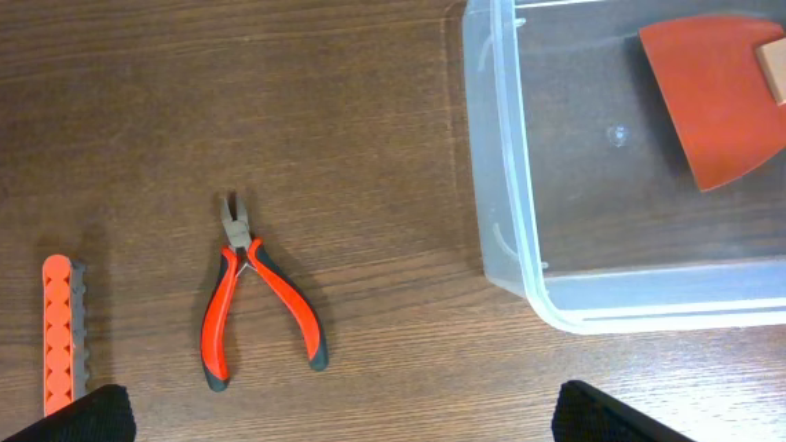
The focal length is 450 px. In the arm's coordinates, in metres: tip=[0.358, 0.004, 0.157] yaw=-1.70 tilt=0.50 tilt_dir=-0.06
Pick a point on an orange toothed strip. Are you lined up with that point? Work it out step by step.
Orange toothed strip: pixel (58, 335)
Going straight down, the gripper lands at: (356, 318)
Error right in the picture ≈ -0.163 m
Error up in the picture ≈ -0.009 m
Picture right, in the arm's axes = (cos(yaw), sin(yaw)) = (cos(-1.70), sin(-1.70)) = (-0.129, -0.992)
Picture up, in the arm's axes = (-sin(yaw), cos(yaw)) = (0.992, -0.129)
Move = error right × picture right + error up × picture up = -0.163 × (-0.129, -0.992) + (-0.009) × (0.992, -0.129) = (0.012, 0.163) m
New position = tip + move = (0.358, 0.004) + (0.012, 0.163) = (0.370, 0.167) m
Length of the move = √(0.012² + 0.163²) = 0.163 m
Lined up (within 0.02 m)? 0.163 ≥ 0.02, so no
